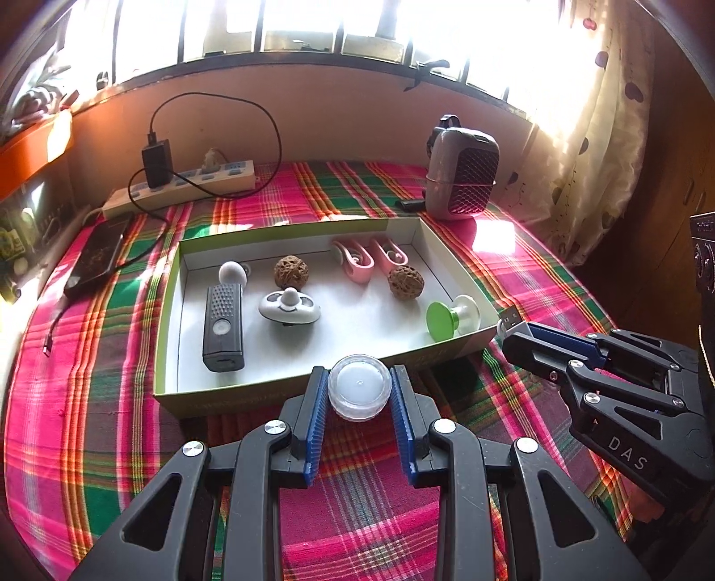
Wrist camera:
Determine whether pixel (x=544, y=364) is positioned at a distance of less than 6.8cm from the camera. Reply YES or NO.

NO

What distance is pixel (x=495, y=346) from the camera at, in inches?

approximately 8.5in

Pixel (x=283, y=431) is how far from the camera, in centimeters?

approximately 7.6cm

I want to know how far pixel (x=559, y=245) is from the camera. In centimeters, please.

approximately 65.4cm

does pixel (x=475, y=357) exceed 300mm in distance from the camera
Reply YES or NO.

NO

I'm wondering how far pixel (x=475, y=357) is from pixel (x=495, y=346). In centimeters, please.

approximately 2.7cm

